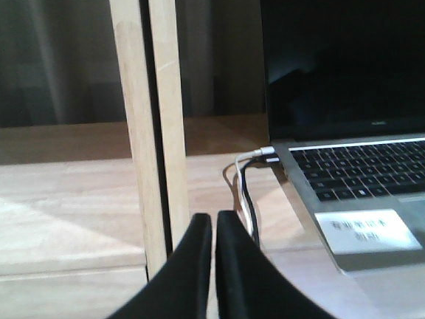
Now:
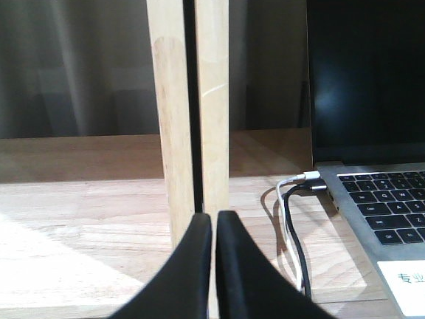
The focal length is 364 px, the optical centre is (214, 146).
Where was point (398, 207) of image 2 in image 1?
[338, 173]
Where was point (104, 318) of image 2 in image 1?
[82, 269]
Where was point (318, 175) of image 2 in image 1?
[272, 150]
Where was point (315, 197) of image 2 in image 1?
[269, 168]
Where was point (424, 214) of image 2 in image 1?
[359, 178]
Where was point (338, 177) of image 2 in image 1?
[289, 151]
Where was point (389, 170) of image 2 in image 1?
[334, 145]
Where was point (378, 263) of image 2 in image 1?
[315, 215]
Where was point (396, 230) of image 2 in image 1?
[334, 191]
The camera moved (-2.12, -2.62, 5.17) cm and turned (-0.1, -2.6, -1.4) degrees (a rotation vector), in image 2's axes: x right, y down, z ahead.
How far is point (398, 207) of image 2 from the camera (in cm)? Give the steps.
Same point in image 1: (338, 173)
Lens distortion: small
Corrected for the turn = (338, 173) rotated by (0.1, 2.6, 1.4) degrees = (356, 176)
Parallax in x = 356 − 398 = -42 px
Pixels from centre = 356 − 214 = 142 px
Depth = (focal length × move right − pixels from centre × move ahead) ÷ parallax = (364 × (-2.12) − 142 × 5.17) ÷ (-42) = (-771.68 − 734.14) ÷ (-42) = -1505.82 ÷ (-42) = 35.9 cm
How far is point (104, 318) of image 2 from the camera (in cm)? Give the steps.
Same point in image 1: (82, 269)
Lens distortion: small
Corrected for the turn = (82, 269) rotated by (0.1, 2.6, 1.4) degrees = (98, 263)
Parallax in y = 263 − 318 = -55 px
Pixels from centre = 263 − 146 = 117 px
Depth = (focal length × move down − pixels from centre × move ahead) ÷ parallax = (364 × (-2.62) − 117 × 5.17) ÷ (-55) = (-953.68 − 604.89) ÷ (-55) = -1558.57 ÷ (-55) = 28.3 cm
